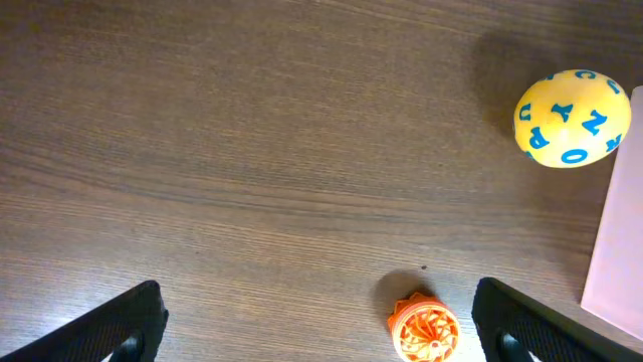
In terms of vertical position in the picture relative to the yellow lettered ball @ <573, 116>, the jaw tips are further down.
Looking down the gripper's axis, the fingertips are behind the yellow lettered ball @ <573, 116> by 5.0in.
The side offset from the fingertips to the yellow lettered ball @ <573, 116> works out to 6.1in to the right.
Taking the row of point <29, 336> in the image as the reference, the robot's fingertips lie above it.
